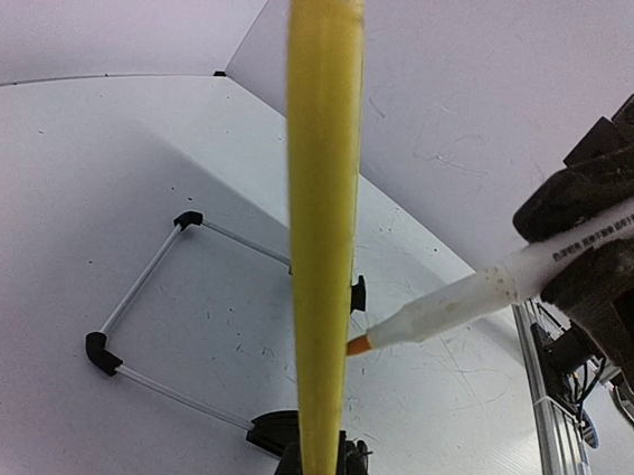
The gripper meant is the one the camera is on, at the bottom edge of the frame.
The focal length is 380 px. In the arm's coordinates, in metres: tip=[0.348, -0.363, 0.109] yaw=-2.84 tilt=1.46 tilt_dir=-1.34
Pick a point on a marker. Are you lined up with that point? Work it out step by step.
Marker: at (518, 278)
Going straight down, the gripper lands at: (324, 454)
Gap right in the picture ≈ 0.000 m
Gap up in the picture ≈ 0.002 m
Picture right, in the arm's axes = (cos(yaw), sin(yaw)) = (cos(-2.84), sin(-2.84)) = (-0.955, -0.297)
Picture up, in the arm's axes = (-sin(yaw), cos(yaw)) = (0.297, -0.955)
Move = gap right × picture right + gap up × picture up = 0.000 × (-0.955, -0.297) + 0.002 × (0.297, -0.955) = (0.001, -0.002) m
Goal = tip + move = (0.348, -0.363) + (0.001, -0.002) = (0.349, -0.365) m
Length of the move = √(0.001² + (-0.002)²) = 0.002 m
Lined up (within 0.02 m)? 0.002 < 0.02, so yes
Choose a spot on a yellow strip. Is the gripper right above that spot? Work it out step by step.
Yellow strip: at (327, 27)
Going straight down, the gripper lands at: (324, 454)
Gap right in the picture ≈ -0.051 m
Gap up in the picture ≈ -0.013 m (as if seen from straight overhead; perspective puts the point's pixel above the landing spot)
Picture right, in the arm's axes = (cos(yaw), sin(yaw)) = (cos(-2.84), sin(-2.84)) = (-0.955, -0.297)
Picture up, in the arm's axes = (-sin(yaw), cos(yaw)) = (0.297, -0.955)
Move = gap right × picture right + gap up × picture up = -0.051 × (-0.955, -0.297) + (-0.013) × (0.297, -0.955) = (0.045, 0.028) m
Goal = tip + move = (0.348, -0.363) + (0.045, 0.028) = (0.393, -0.335) m
Length of the move = √(0.045² + 0.028²) = 0.053 m
Lined up (within 0.02 m)? 0.053 ≥ 0.02, so no
